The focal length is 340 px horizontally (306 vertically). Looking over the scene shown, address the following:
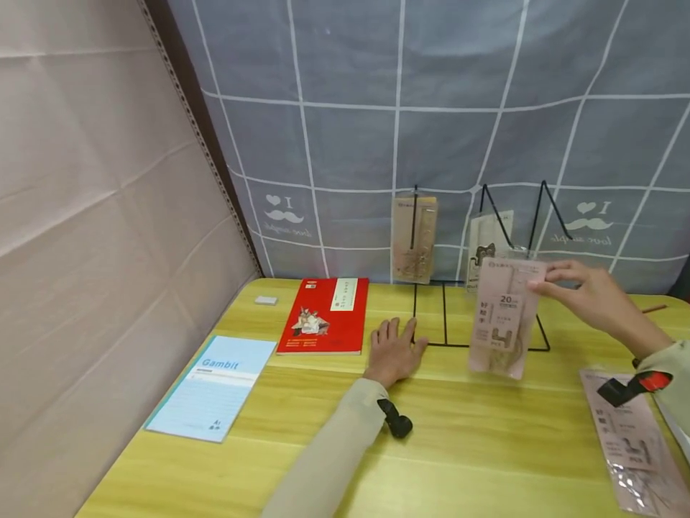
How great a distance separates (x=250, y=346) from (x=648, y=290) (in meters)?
0.86

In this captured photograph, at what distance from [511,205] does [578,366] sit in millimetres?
345

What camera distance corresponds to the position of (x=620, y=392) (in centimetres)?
33.8

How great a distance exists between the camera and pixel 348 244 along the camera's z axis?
0.75m

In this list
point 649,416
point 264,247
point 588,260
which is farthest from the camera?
point 264,247

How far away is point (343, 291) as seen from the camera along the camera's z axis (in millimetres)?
790

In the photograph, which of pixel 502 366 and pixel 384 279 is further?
pixel 384 279

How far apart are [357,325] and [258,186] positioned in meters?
0.38

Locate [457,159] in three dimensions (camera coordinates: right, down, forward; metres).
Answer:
(0.195, -0.192, 0.563)

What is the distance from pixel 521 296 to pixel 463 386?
0.719ft

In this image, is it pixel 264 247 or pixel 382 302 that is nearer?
pixel 382 302

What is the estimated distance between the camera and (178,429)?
1.854 ft

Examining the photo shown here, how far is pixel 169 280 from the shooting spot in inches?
25.99

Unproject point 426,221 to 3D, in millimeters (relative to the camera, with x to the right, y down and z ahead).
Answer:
(153, -79, 614)

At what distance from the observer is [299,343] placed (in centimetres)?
68.0

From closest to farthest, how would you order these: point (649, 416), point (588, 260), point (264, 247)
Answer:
point (649, 416)
point (588, 260)
point (264, 247)

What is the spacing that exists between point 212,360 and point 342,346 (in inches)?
9.97

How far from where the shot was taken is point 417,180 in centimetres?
60.7

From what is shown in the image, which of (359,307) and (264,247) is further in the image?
(264,247)

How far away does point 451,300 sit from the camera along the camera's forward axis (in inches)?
28.68

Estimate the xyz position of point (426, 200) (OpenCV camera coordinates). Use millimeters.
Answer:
(156, -123, 625)

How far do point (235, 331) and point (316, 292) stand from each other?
194 millimetres

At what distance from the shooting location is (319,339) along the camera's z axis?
681 millimetres
